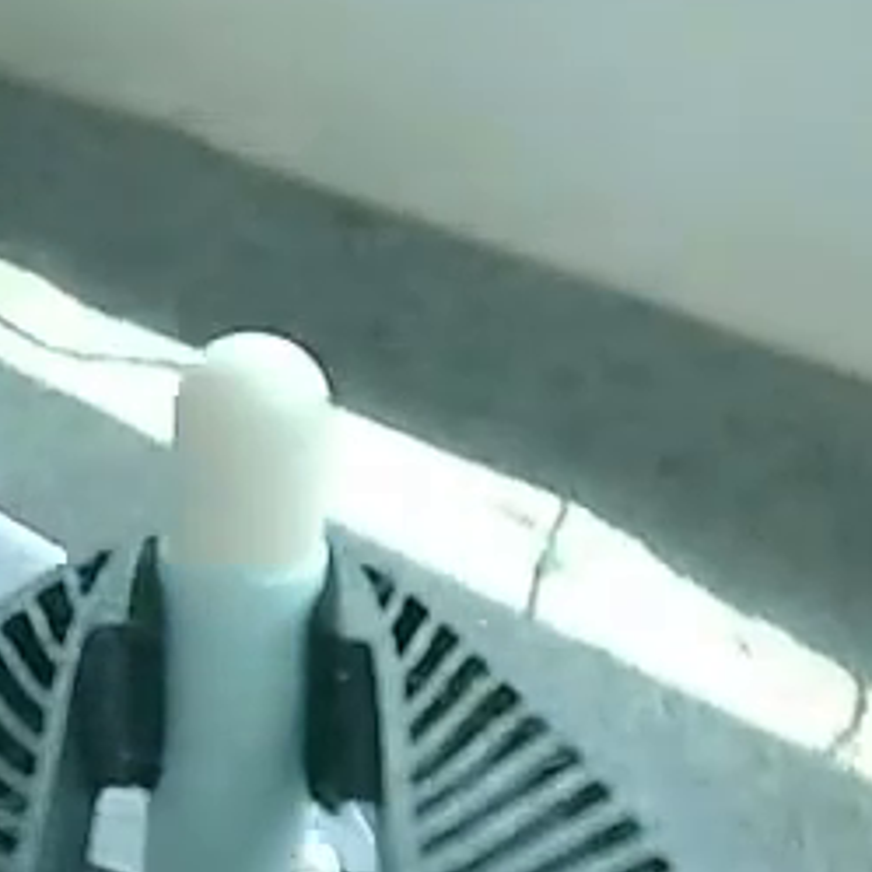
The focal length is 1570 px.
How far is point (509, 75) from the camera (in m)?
0.539
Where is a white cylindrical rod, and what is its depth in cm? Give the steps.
Position in the image: (246, 530)
Edges: (166, 726), (302, 734)
Span in pixels = √((302 − 166)² + (734 − 726)²) = 136 px
Actual span ≈ 1.1 cm
Distance = focal length × actual span / span in pixels = 1570 × 1.1 / 136 = 12.7 cm
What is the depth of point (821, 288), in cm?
52.7
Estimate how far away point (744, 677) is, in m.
0.444
